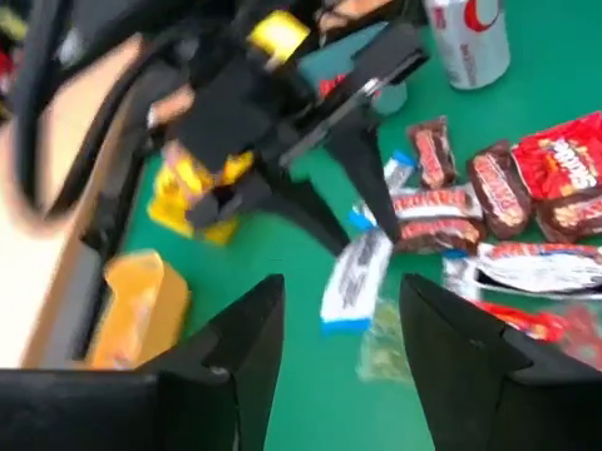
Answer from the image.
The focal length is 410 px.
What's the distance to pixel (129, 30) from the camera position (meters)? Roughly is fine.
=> Approximately 0.19 m
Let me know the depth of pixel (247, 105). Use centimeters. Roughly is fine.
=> Approximately 18 cm
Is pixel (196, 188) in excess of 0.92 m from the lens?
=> No
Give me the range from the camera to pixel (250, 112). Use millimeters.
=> Approximately 186 mm
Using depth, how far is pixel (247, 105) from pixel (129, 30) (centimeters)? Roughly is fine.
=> Approximately 7 cm
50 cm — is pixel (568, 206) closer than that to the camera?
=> Yes
